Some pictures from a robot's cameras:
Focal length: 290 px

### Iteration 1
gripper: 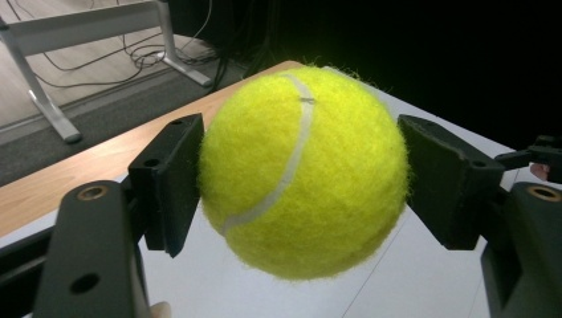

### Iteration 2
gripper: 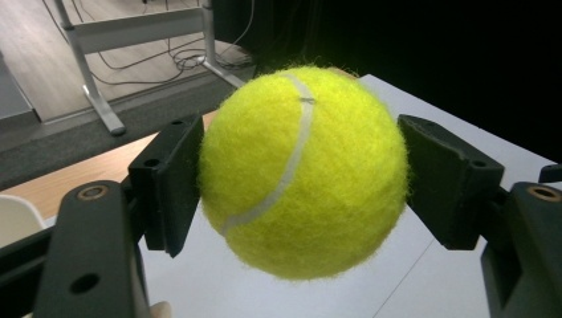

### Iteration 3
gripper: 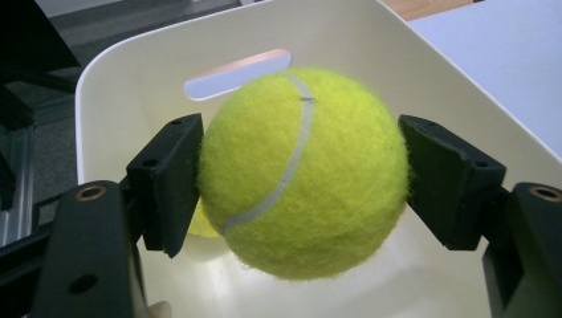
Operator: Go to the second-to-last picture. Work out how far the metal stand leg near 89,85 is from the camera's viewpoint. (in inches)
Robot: Roughly 60.7 in.
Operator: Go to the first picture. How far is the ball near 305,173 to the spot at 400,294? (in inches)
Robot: Roughly 10.7 in.
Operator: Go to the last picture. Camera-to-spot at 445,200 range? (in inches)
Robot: About 3.3 in from the camera.
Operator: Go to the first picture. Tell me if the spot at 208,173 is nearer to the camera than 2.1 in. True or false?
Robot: false
